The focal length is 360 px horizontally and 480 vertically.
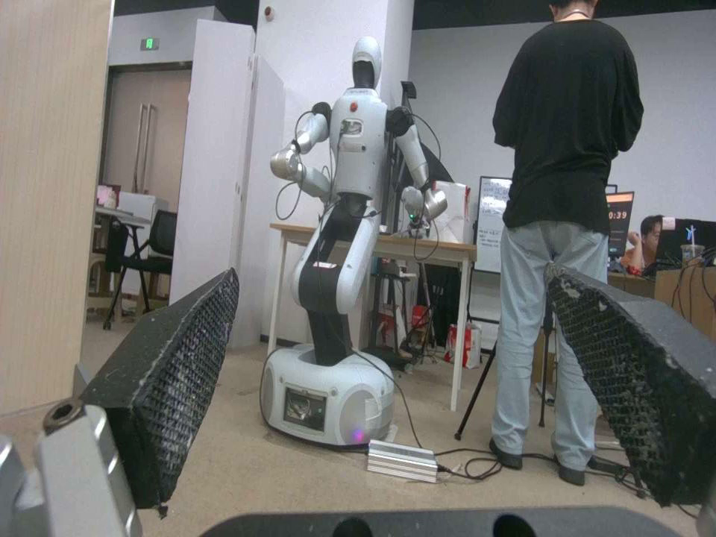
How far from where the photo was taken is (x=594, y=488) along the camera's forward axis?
4.534 ft

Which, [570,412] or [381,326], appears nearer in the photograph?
[570,412]

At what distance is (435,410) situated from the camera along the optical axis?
2.005 meters

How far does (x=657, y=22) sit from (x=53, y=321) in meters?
5.716

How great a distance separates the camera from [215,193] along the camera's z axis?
8.174 feet

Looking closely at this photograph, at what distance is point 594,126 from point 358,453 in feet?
4.290

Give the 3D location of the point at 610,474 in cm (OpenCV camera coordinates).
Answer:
(105.2, 64.6, 149.4)

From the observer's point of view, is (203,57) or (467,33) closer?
(203,57)

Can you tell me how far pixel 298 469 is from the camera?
3.978 feet

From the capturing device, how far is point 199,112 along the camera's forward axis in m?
2.530

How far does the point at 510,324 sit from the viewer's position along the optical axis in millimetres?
1543

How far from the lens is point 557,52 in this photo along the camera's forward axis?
1.432 metres

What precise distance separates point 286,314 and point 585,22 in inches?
91.13

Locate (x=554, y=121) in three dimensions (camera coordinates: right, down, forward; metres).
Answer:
(0.781, -0.441, 1.432)

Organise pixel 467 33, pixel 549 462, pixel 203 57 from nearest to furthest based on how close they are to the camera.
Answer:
pixel 549 462, pixel 203 57, pixel 467 33

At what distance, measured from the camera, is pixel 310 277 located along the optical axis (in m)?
1.424

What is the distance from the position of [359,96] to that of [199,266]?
1.466m

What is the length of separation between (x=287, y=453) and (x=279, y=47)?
2.768 meters

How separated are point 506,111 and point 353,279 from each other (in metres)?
0.884

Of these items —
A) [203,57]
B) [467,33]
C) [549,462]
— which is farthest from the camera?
[467,33]

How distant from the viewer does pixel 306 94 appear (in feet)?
10.201

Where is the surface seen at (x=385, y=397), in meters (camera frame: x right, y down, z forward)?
(0.112, 0.395, 1.474)

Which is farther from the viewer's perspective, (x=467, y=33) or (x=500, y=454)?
(x=467, y=33)
